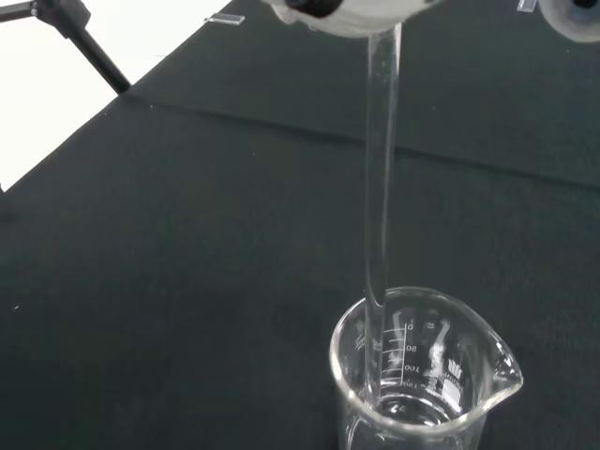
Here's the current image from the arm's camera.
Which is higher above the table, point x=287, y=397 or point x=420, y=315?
point x=420, y=315
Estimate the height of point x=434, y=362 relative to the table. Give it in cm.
5.3 centimeters
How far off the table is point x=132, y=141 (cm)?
0.0 centimeters
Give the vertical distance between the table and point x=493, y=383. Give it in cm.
8.8 centimeters
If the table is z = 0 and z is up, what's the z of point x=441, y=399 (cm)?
2.7 centimeters
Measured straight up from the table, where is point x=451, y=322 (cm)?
8.6 centimeters
